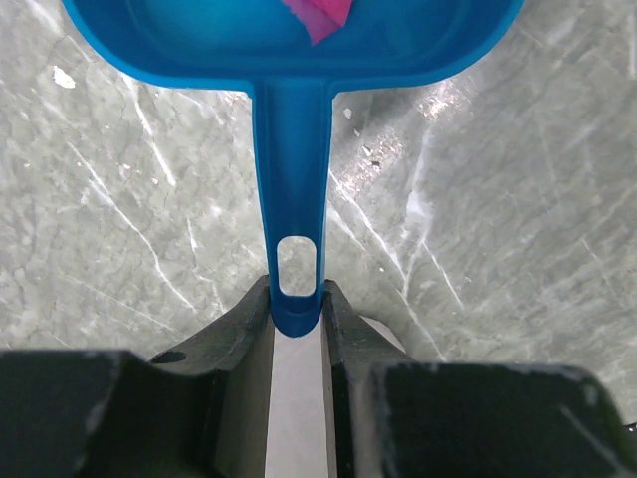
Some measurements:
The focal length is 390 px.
What are the camera-frame x, y, z coordinates of the handle, in centimetres? The axes are x right, y down, z forward.
=> (-0.7, -3.5, 10.2)
xyz of the blue dustpan relative to the camera, in centimetres, axes x right, y down, z forward.
=> (-2.2, -5.8, 11.4)
